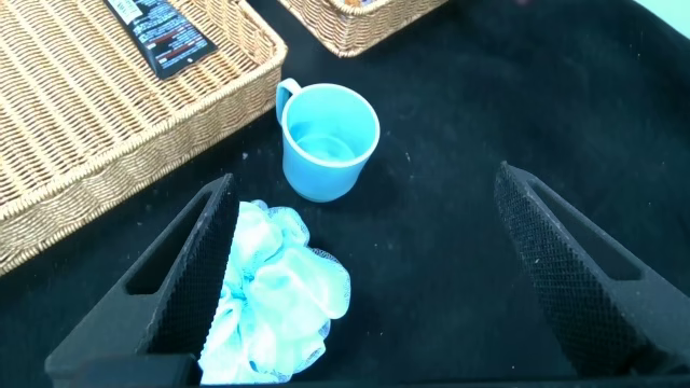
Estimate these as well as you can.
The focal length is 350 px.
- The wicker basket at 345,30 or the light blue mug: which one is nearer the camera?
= light blue mug
